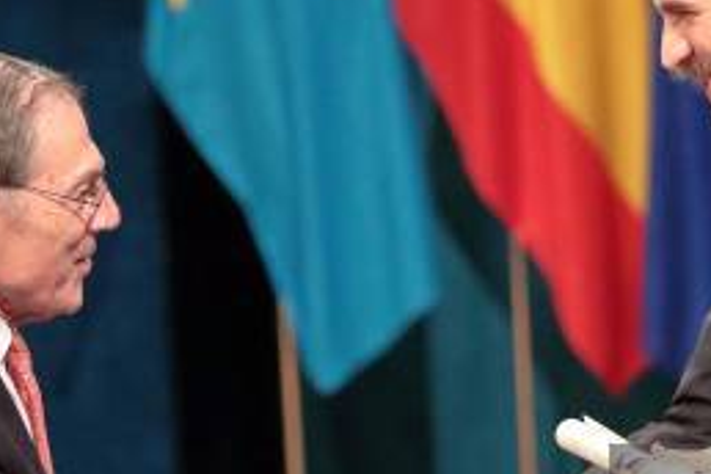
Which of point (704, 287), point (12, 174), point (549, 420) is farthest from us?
point (549, 420)

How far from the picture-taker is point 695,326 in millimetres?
13380

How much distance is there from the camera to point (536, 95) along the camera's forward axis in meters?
13.7

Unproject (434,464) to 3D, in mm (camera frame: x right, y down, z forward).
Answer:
(265, 768, 16454)

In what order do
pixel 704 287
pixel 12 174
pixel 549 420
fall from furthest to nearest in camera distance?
pixel 549 420
pixel 704 287
pixel 12 174

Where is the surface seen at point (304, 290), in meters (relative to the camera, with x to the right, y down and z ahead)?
(-0.15, 0.15, 13.97)

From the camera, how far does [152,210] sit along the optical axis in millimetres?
14278

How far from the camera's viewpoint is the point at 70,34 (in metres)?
14.3

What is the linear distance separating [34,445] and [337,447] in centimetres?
1135

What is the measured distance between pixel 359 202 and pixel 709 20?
861 centimetres

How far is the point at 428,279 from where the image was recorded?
13960 millimetres

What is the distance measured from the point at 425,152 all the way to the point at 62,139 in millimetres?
10782

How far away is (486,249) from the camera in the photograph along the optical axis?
16.0 meters

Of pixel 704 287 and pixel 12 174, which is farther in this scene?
pixel 704 287

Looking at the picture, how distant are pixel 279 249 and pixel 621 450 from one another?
26.7 feet

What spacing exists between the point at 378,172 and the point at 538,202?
46 centimetres

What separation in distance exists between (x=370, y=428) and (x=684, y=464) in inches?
447

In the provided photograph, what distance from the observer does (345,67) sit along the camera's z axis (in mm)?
13813

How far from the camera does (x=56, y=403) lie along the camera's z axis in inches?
563

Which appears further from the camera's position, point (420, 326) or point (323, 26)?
point (420, 326)

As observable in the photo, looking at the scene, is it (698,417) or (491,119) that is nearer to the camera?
(698,417)

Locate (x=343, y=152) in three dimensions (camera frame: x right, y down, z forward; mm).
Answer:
(-35, -239, 13879)

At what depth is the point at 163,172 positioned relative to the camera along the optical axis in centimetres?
1433
